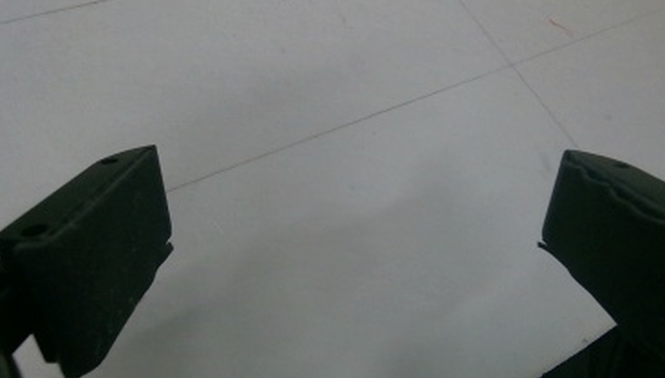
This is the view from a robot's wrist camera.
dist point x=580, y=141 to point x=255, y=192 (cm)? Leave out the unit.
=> 14
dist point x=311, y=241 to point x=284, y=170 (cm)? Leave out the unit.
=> 3
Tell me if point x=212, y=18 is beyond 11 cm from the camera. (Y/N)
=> Y
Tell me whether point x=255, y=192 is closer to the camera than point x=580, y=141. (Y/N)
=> Y
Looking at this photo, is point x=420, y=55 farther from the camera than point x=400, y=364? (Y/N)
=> Y
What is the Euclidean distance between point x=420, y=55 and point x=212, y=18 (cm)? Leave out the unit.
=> 9
